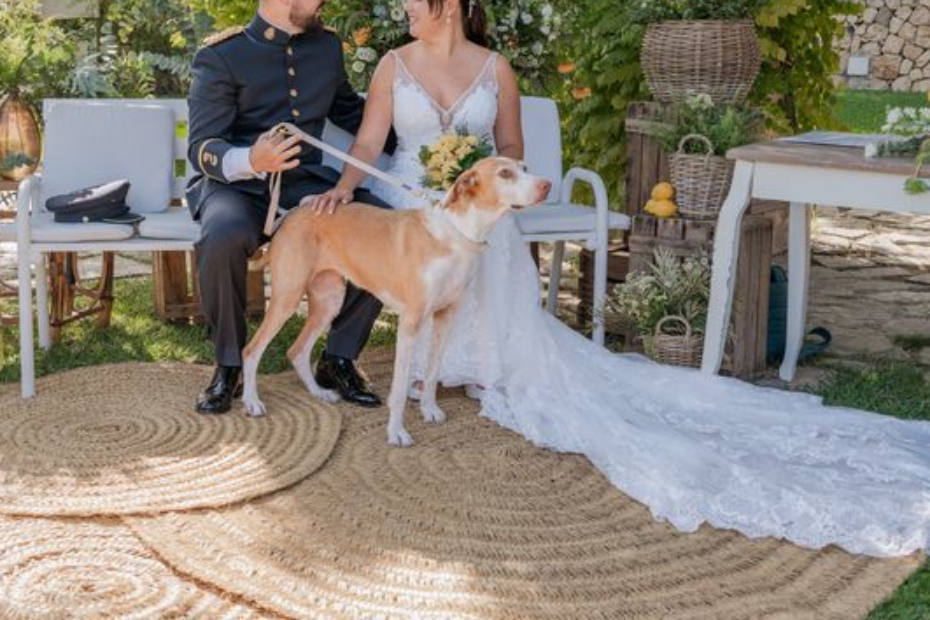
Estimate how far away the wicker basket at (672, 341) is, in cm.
468.4
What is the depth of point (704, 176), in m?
4.67
